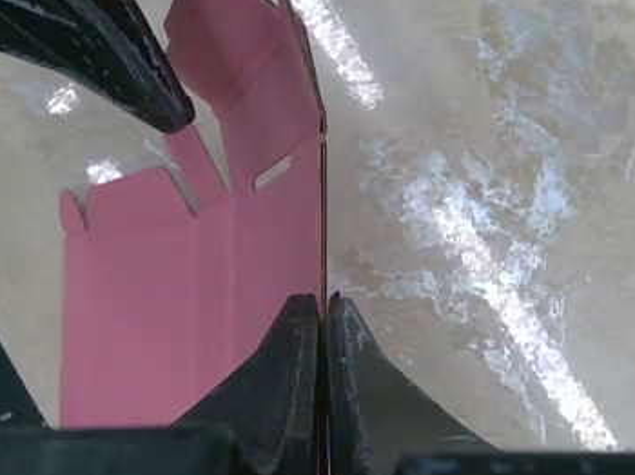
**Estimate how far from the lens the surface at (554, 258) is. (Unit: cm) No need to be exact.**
30 cm

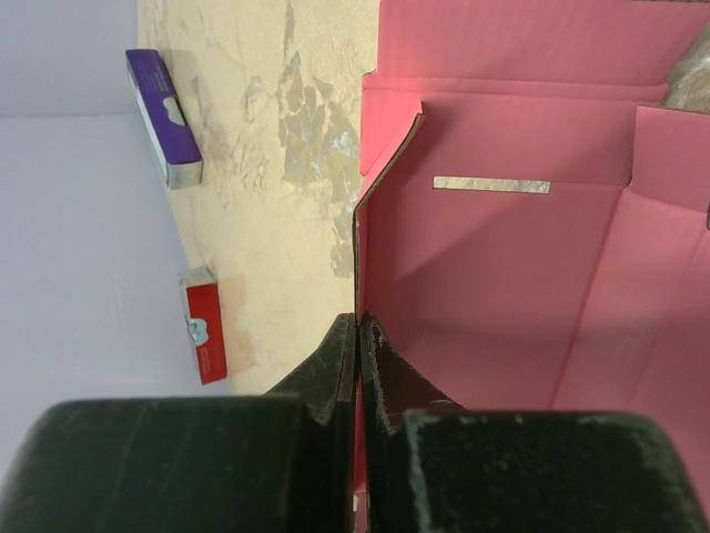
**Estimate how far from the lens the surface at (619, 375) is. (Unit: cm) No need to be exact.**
14 cm

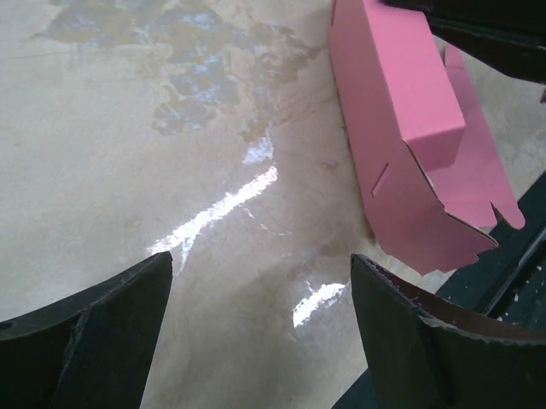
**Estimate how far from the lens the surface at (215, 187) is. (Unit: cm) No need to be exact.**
19 cm

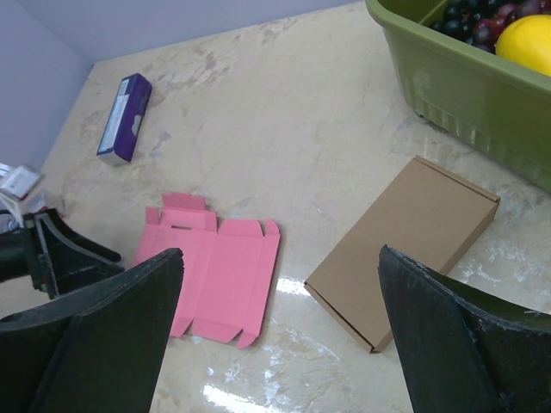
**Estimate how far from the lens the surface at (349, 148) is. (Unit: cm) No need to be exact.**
45 cm

